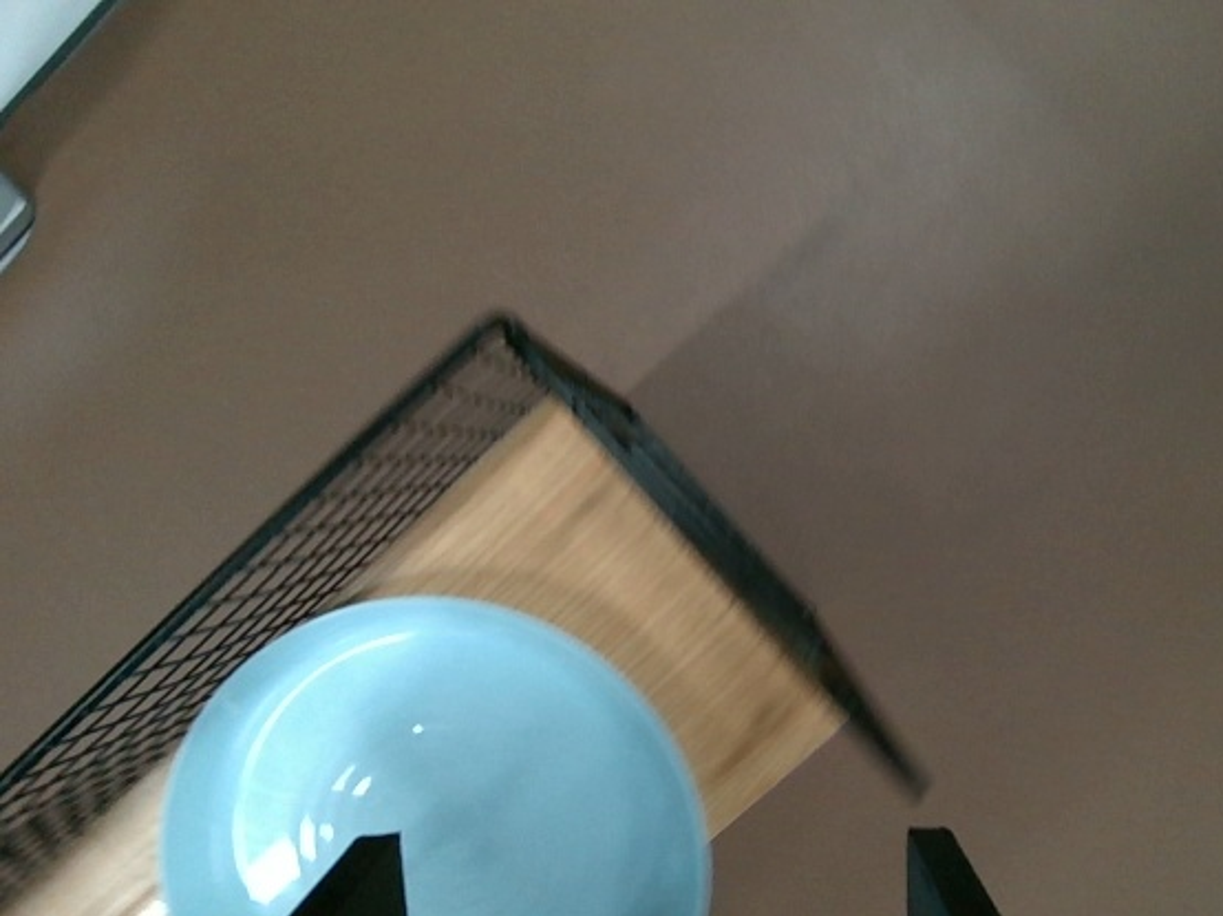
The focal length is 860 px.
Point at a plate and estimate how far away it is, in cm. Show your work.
Position in the image: (458, 727)
Endpoints: (164, 828), (703, 828)
Span in pixels = 703 - 164 = 539 px
Actual span ≈ 17.7 cm
Distance = focal length × actual span / span in pixels = 860 × 17.7 / 539 = 28.2 cm
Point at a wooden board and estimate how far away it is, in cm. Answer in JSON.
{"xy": [541, 530], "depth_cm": 28.9}
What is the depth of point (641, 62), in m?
0.43
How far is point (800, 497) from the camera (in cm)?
44.8
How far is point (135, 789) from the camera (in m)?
0.30
